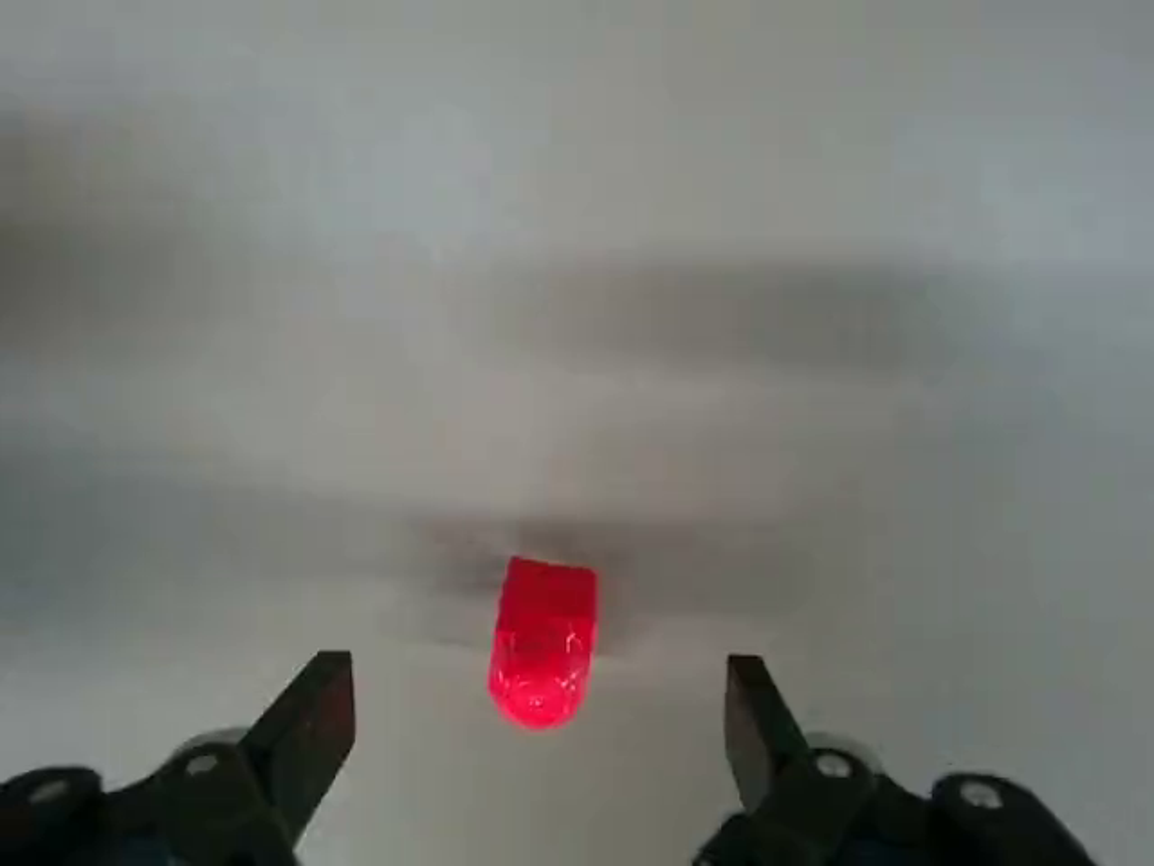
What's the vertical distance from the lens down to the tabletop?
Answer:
roughly 21.8 cm
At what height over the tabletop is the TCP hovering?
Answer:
roughly 8.2 cm
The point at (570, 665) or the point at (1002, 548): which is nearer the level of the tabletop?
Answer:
the point at (1002, 548)
